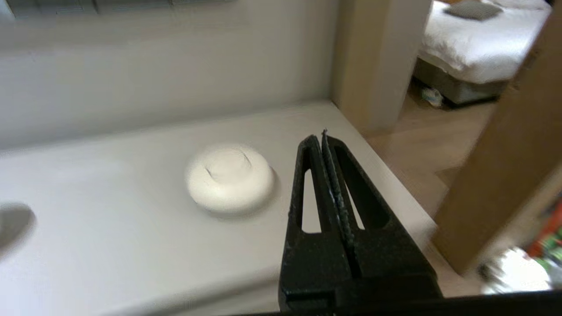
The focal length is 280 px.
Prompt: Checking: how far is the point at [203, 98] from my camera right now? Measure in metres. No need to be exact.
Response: 0.50 m

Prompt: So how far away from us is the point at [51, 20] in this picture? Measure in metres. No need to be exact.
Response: 0.38 m

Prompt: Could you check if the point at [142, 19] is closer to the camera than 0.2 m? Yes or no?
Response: no

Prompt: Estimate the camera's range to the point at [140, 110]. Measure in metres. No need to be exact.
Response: 0.47 m

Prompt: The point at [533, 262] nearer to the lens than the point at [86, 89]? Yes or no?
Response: no

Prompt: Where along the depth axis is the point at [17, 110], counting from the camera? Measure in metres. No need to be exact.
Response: 0.41 m

